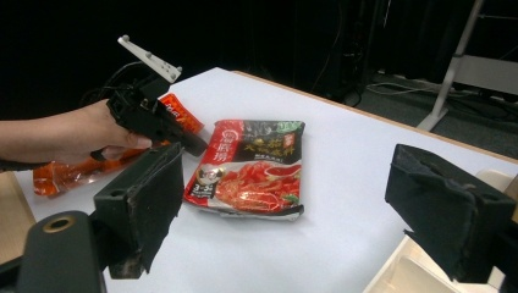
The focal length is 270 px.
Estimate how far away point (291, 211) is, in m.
0.291
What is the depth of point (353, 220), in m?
0.313
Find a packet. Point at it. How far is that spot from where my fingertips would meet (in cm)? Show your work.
Where the fingertips would meet: pixel (279, 161), depth ≈ 11.2 cm
Packet: pixel (243, 184), depth ≈ 32.8 cm
Forward = object depth - fingertip depth = 32.8 - 11.2 = 21.6 cm
Right of the fingertips ≈ -2.7 cm
Down from the fingertips ≈ 4.1 cm
Total distance = √(forward² + right² + down²) = √(21.6² + (-2.7)² + 4.1²) = 22.2 cm
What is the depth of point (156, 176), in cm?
7.5
